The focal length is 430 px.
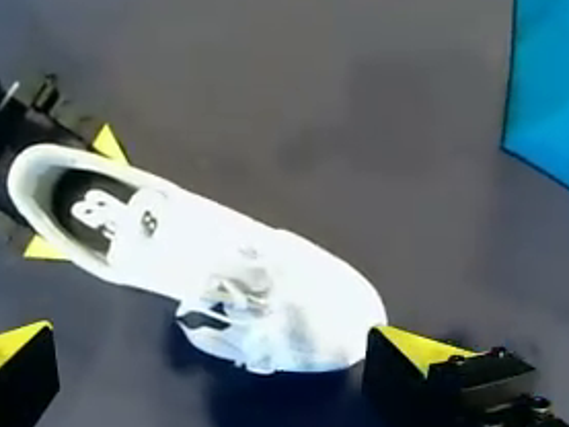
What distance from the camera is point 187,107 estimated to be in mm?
369

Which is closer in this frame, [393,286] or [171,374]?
[171,374]

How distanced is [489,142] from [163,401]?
1.296ft

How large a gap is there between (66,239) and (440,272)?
318mm

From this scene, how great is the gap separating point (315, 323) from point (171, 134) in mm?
202

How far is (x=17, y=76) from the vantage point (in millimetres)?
347

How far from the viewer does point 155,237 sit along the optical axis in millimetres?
256

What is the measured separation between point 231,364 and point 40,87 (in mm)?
268

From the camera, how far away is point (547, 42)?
359 mm

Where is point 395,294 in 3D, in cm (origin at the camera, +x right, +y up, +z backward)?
(10.0, -7.2, -37.3)

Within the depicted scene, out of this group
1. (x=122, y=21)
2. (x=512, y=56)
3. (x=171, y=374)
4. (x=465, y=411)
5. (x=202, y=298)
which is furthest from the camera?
(x=512, y=56)

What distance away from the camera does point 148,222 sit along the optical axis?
10.06 inches

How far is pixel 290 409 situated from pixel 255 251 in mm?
162

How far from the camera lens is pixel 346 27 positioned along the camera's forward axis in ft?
1.33

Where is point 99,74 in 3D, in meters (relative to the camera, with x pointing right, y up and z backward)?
(-0.170, 0.129, -0.361)

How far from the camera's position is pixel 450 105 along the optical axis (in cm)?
41.0

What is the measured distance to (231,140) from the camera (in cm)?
37.0

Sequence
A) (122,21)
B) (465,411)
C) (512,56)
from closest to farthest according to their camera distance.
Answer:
(465,411)
(122,21)
(512,56)

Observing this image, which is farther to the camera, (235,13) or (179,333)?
(235,13)

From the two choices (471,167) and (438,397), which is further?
(471,167)

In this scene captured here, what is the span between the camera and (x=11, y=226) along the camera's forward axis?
27.8cm

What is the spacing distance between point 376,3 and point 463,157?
0.604 feet

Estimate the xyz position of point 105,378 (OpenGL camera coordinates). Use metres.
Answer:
(-0.144, -0.143, -0.323)
